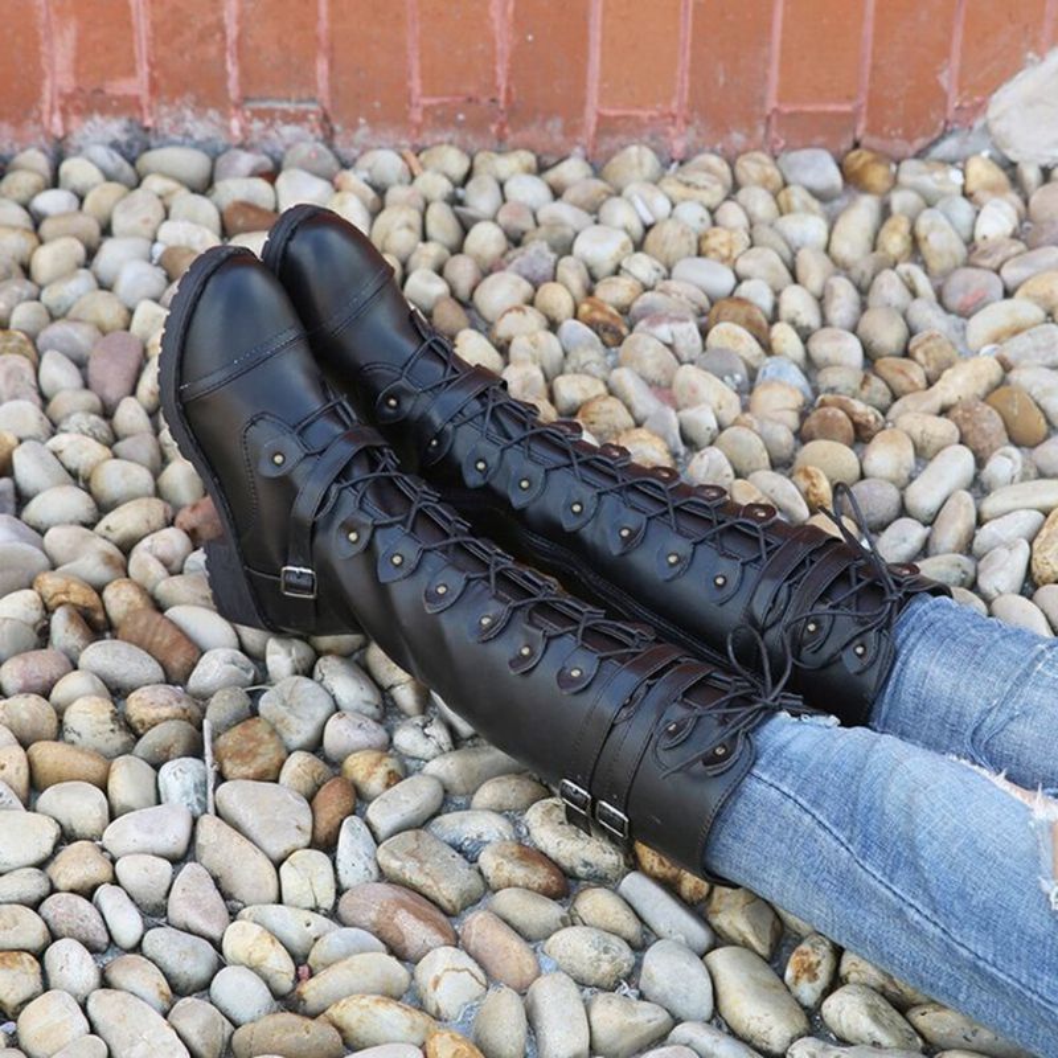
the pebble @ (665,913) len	6 cm.
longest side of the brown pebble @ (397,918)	6 cm.
